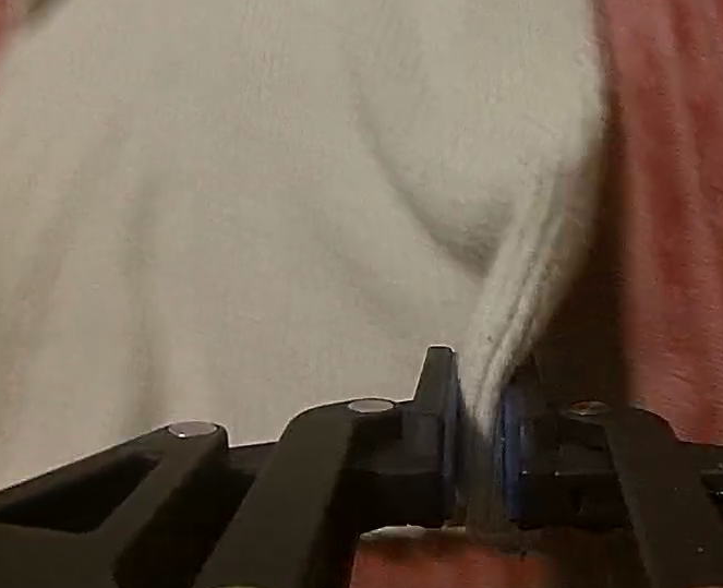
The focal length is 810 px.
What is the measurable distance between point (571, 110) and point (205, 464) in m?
0.112

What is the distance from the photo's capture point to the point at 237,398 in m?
0.215

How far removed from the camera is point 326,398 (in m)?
0.191

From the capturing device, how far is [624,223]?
6.39 inches

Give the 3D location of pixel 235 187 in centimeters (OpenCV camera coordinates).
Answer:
(-4.0, -3.3, 25.3)

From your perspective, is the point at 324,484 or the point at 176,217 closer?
the point at 324,484

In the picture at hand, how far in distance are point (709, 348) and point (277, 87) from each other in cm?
16.1

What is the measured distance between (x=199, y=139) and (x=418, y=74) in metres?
0.099

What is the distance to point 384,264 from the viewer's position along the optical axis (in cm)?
19.8

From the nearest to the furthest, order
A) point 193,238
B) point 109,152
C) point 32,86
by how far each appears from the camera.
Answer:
point 193,238
point 109,152
point 32,86

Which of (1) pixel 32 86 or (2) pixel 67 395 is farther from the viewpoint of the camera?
(1) pixel 32 86

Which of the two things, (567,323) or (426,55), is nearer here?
(567,323)

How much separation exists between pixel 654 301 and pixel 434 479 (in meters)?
0.081

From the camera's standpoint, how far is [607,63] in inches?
6.63

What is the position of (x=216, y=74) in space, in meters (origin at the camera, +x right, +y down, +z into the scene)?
(-0.053, -0.077, 0.282)

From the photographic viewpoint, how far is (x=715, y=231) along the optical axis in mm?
148

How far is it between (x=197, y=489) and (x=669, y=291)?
0.347ft

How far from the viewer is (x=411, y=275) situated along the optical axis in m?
0.186

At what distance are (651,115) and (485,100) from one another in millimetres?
40

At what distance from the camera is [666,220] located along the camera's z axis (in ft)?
0.512

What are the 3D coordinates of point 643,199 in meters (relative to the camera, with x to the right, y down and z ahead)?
(0.058, -0.019, 0.160)

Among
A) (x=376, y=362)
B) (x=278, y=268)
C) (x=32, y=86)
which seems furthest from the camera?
(x=32, y=86)

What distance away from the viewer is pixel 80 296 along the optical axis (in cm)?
29.9
